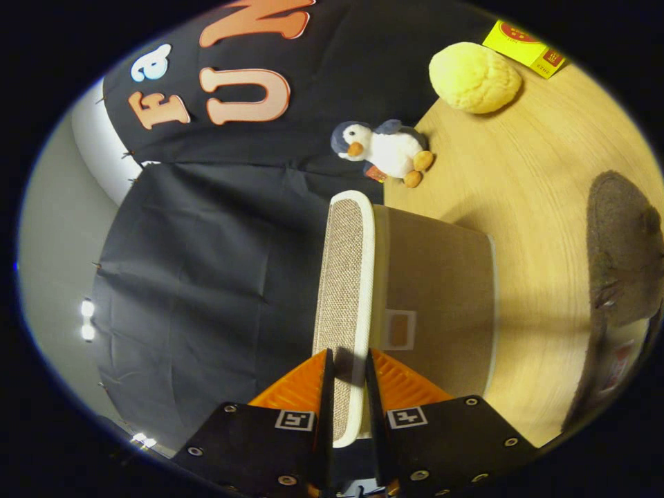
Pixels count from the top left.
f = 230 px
The toy penguin at 386,149 is at a depth of 43.8 cm.
In this image, the depth of the beige fabric storage box at 445,297 is roughly 18.7 cm.
Of the pair pixel 483,214 and pixel 402,160, the one farther out is pixel 402,160.
Between the toy penguin at 386,149 and the beige fabric storage box at 445,297, the distance is 39.2 cm.
